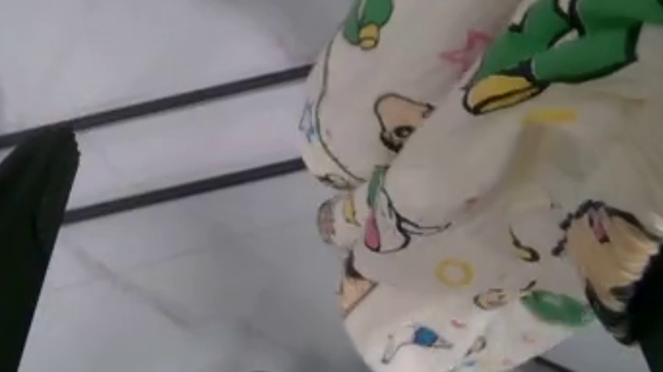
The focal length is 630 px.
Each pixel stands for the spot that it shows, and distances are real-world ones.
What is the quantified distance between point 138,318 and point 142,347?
38 mm

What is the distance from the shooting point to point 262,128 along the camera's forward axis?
957 millimetres

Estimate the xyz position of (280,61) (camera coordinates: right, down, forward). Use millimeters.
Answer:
(-85, -205, 1024)

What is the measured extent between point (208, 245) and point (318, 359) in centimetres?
21.0

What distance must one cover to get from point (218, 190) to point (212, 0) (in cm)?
36.9

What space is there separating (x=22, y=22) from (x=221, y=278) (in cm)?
55.0

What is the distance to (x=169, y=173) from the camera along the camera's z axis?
0.90 m

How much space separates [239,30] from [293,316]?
49.1cm

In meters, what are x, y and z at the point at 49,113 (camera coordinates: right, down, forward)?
(-0.425, -0.110, 0.912)

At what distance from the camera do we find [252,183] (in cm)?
91.2

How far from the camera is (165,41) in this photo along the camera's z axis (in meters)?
1.00

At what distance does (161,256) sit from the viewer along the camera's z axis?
2.752 ft

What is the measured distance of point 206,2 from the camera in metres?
1.06

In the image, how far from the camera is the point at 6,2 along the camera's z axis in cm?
99.3

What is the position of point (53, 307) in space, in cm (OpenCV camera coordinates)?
(-35.6, 15.6, 78.3)

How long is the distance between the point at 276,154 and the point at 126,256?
0.862ft

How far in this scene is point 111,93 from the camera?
3.096ft

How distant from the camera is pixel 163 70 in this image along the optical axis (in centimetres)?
98.0
